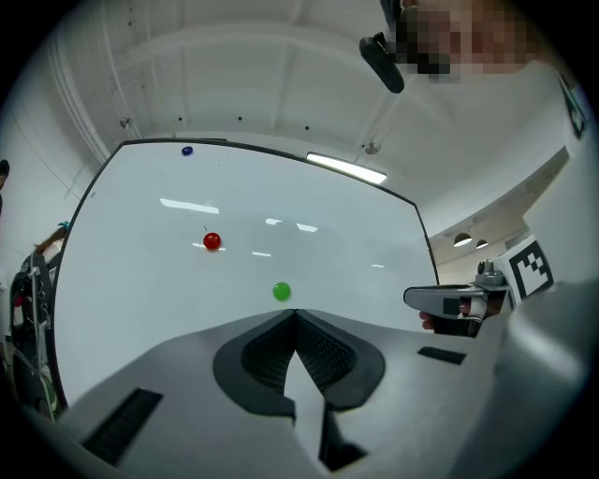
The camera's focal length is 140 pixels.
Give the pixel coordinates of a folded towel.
I can't spot any folded towel.
Checking: how far is the surface at (399,161) from my camera right now? Round it.
About 2.20 m.
